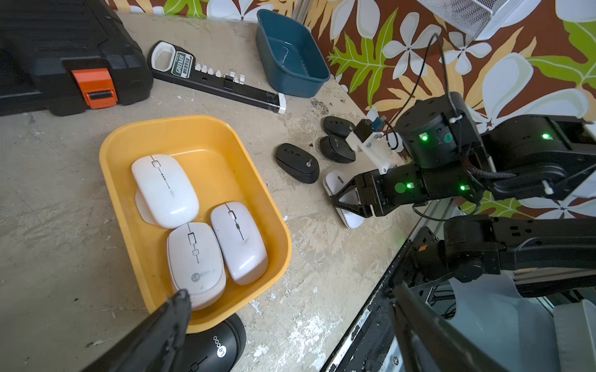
Of the white mouse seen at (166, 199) and the black mice seen at (336, 150), which one is farther from the gripper's fingertips?
Answer:
black mice
Farther from the gripper's fingertips: the yellow bin seen at (197, 138) or the white mice seen at (195, 260)?
Answer:
yellow bin
